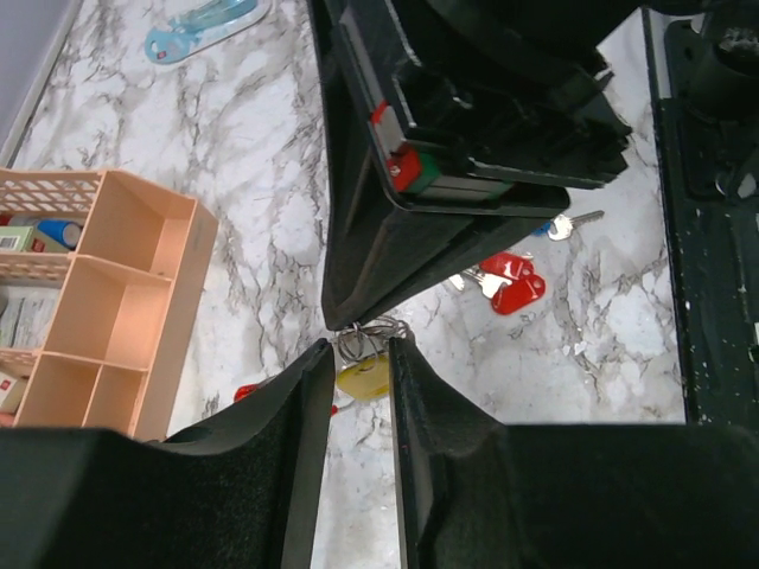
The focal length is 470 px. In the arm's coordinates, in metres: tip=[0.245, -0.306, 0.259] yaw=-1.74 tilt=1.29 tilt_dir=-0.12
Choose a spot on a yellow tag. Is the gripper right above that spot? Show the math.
Yellow tag: at (364, 382)
Going straight down, the gripper lands at: (374, 364)
Gap right in the image ≈ -0.006 m
Gap up in the image ≈ -0.004 m
Image right, in the arm's axes = (cos(yaw), sin(yaw)) = (cos(-1.74), sin(-1.74)) = (-0.168, -0.986)
Image up, in the arm's axes = (-sin(yaw), cos(yaw)) = (0.986, -0.168)
Move = gap right * image right + gap up * image up = -0.006 * (-0.168, -0.986) + (-0.004) * (0.986, -0.168) = (-0.003, 0.007) m
Goal = tip + move = (0.245, -0.306) + (-0.003, 0.007) = (0.242, -0.299) m
Length of the move = sqrt((-0.003)^2 + 0.007^2) = 0.008 m
Lined up (within 0.02 m)? 0.008 < 0.02, so yes
